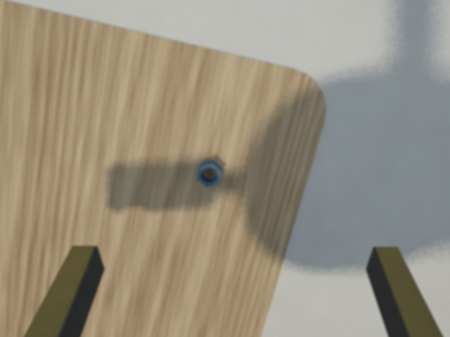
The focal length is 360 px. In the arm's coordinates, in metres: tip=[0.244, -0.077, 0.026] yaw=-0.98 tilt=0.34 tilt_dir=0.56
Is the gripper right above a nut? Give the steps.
Nut: at (206, 180)
Going straight down, the gripper lands at: (235, 217)
Error right in the picture: about -0.012 m
Error up in the picture: about 0.019 m
Picture right, in the arm's axes = (cos(yaw), sin(yaw)) = (cos(-0.98), sin(-0.98)) = (0.557, -0.830)
Picture up, in the arm's axes = (-sin(yaw), cos(yaw)) = (0.830, 0.557)
Move = error right * picture right + error up * picture up = -0.012 * (0.557, -0.830) + 0.019 * (0.830, 0.557) = (0.009, 0.021) m
Target = tip + move = (0.244, -0.077) + (0.009, 0.021) = (0.253, -0.056) m
Length of the move = sqrt(0.009^2 + 0.021^2) = 0.023 m
Lined up (within 0.02 m)? 0.023 >= 0.02, so no
